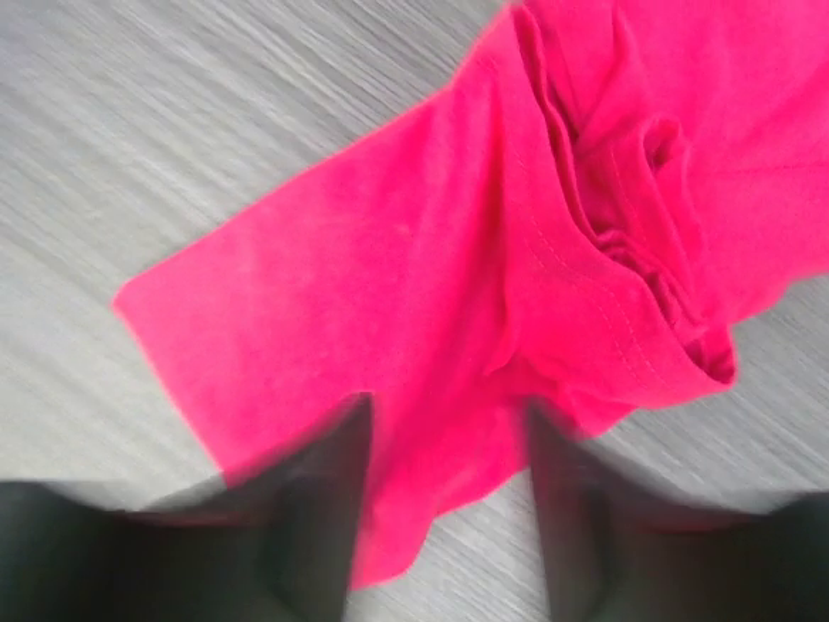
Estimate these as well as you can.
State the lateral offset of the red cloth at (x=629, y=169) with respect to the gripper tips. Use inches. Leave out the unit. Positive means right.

+2.4

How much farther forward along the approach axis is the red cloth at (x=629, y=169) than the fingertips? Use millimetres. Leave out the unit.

83

